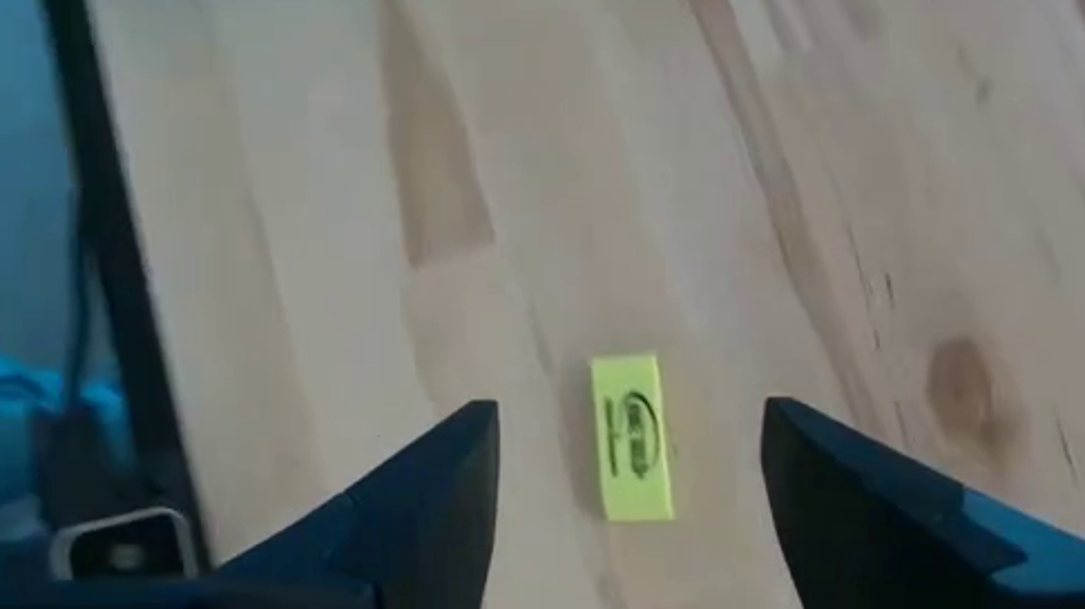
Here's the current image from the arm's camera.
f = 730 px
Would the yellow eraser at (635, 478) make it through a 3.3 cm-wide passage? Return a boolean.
true
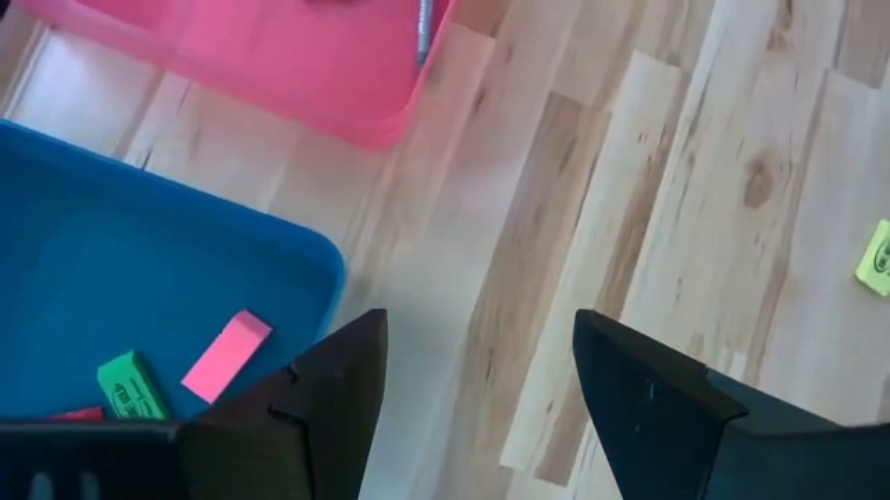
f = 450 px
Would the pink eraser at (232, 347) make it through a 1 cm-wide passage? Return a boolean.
false
